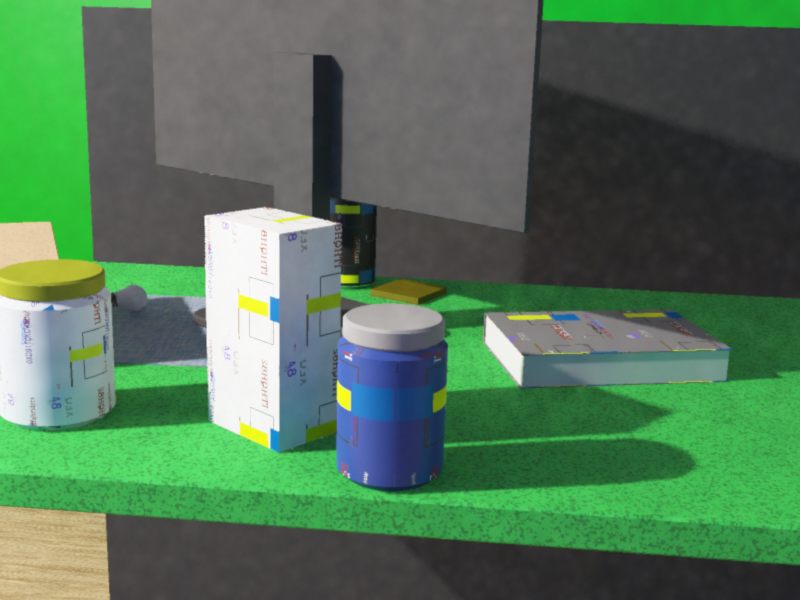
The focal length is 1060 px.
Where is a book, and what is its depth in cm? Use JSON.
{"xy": [603, 348], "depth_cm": 96.9}
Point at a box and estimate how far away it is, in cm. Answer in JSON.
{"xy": [273, 325], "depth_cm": 77.5}
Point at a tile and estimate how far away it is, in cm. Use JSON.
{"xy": [408, 291], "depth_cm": 124.1}
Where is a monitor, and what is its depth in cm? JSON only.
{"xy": [355, 103], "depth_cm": 101.1}
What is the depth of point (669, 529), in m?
0.71
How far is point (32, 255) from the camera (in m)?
0.98
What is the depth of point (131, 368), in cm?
97.4
